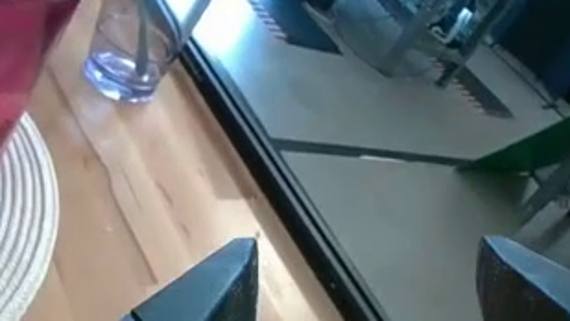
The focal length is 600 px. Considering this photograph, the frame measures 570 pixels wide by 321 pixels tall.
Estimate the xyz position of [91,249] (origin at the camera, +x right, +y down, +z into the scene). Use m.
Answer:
(-0.115, 0.053, 0.367)

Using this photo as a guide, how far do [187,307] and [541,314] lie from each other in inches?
1.97

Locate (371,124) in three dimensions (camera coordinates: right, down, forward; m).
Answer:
(0.409, -0.168, 2.816)

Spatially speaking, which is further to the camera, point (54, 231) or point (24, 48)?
point (54, 231)

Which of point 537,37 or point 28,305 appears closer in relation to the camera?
point 28,305

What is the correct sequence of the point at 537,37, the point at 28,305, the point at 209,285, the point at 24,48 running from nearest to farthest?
the point at 209,285
the point at 24,48
the point at 28,305
the point at 537,37

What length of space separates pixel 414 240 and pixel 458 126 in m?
1.349

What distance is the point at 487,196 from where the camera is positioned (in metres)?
2.852

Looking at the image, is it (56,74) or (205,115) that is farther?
(205,115)

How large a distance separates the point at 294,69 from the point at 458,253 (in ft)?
3.788

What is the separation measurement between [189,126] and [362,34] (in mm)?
3303

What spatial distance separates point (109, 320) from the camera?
0.337 metres

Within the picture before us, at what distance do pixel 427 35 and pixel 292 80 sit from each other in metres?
1.157

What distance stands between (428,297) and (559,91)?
3234 millimetres

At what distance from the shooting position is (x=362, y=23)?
3841mm

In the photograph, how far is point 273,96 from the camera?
8.376ft

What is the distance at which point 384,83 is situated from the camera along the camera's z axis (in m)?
3.298

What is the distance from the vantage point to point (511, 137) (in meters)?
3.657

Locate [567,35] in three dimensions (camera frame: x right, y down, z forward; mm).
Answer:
(2145, -946, 4453)

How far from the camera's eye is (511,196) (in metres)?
2.991

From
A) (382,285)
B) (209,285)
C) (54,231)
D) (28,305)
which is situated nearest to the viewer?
(209,285)

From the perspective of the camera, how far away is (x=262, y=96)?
8.189 feet

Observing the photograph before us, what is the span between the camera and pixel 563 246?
9.193 feet
